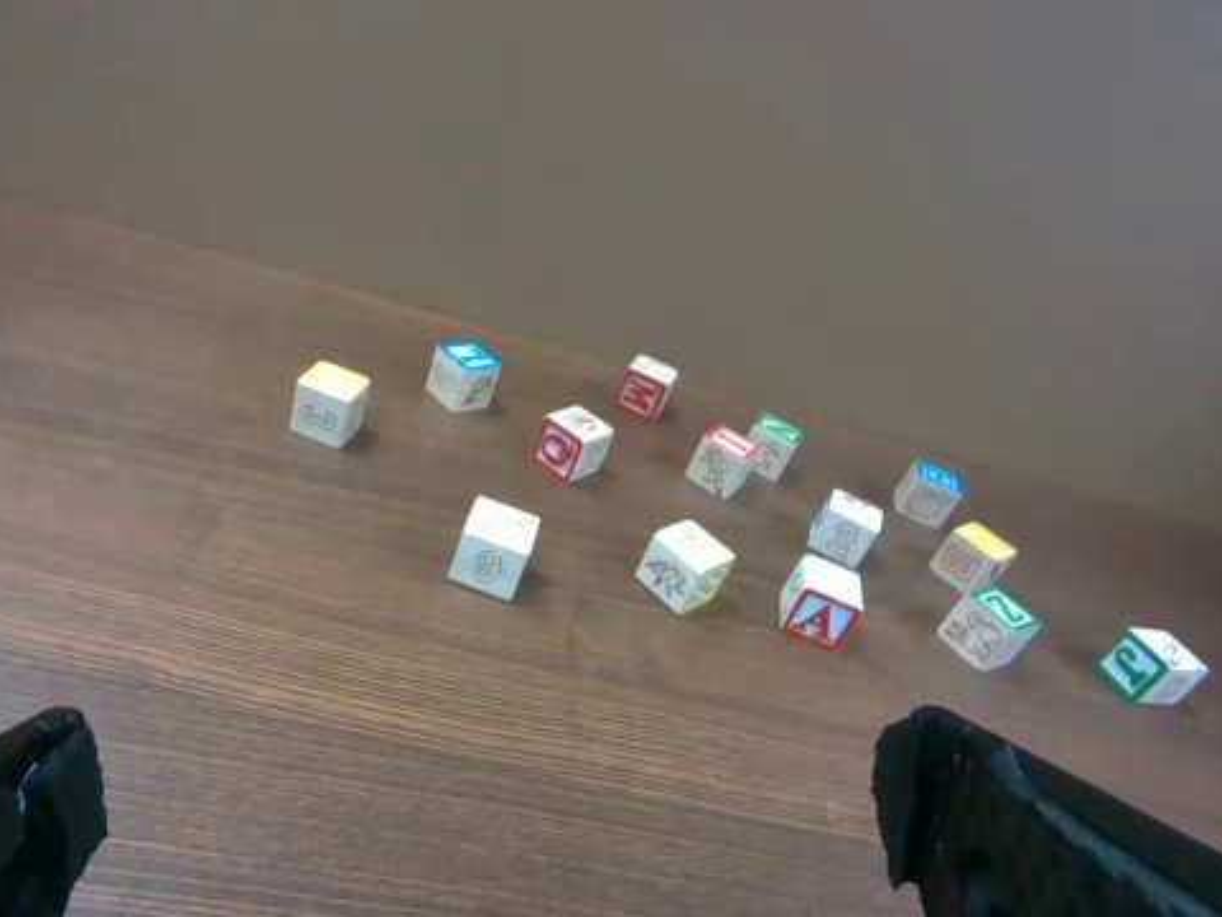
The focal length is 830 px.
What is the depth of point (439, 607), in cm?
35.2
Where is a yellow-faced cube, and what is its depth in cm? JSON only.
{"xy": [973, 556], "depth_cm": 48.2}
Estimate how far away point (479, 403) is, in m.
0.502
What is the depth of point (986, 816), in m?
0.079
